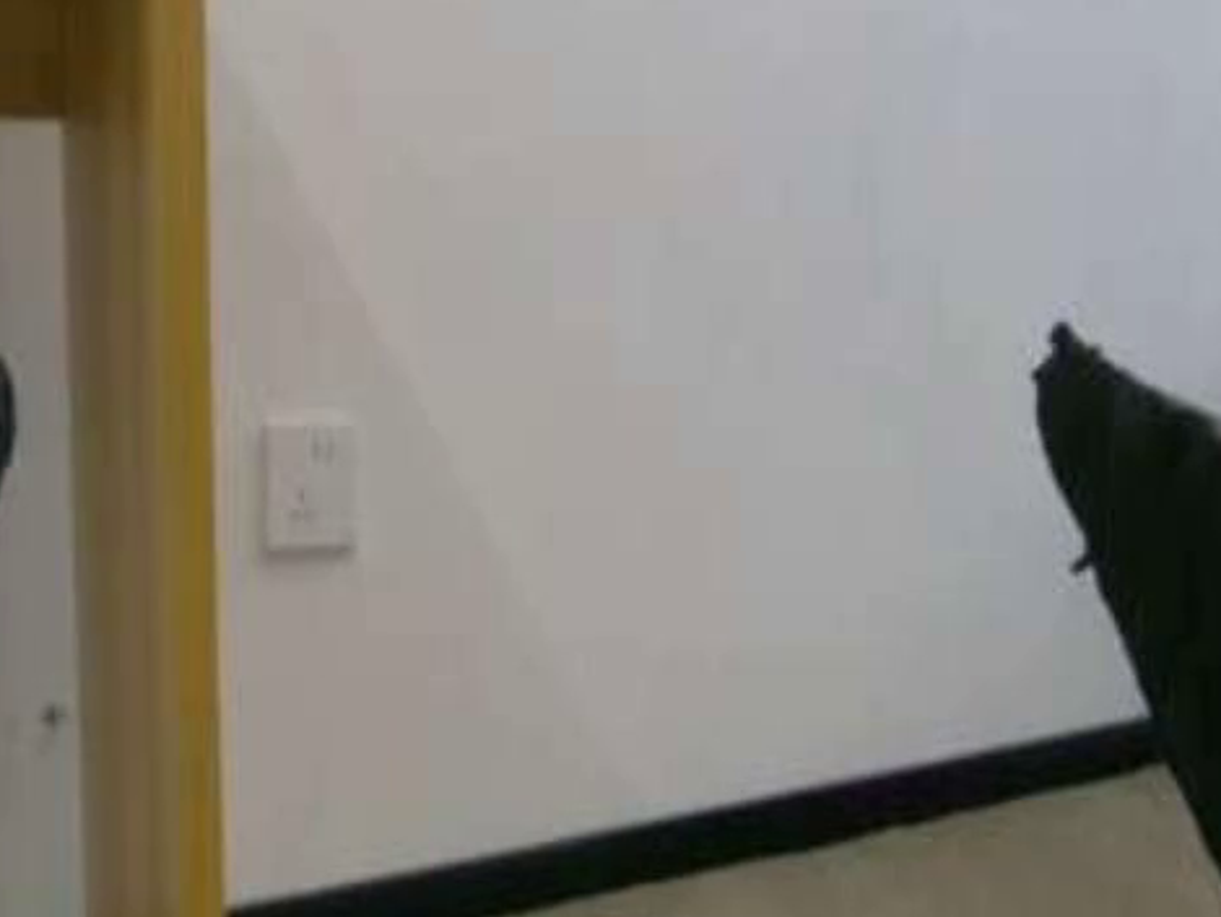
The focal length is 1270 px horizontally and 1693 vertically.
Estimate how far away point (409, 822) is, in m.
1.181
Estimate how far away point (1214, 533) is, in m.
0.102
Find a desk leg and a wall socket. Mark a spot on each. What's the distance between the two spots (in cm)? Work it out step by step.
Desk leg: at (159, 515), depth ~ 61.4 cm
Wall socket: at (307, 484), depth ~ 112.5 cm
Difference across the image ~ 2.5 cm
Depth difference = 112.5 - 61.4 = 51.1 cm
Total distance = sqrt(difference across the image**2 + depth difference**2) = sqrt(2.5**2 + 51.1**2) = 51.2 cm
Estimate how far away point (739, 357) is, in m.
1.267
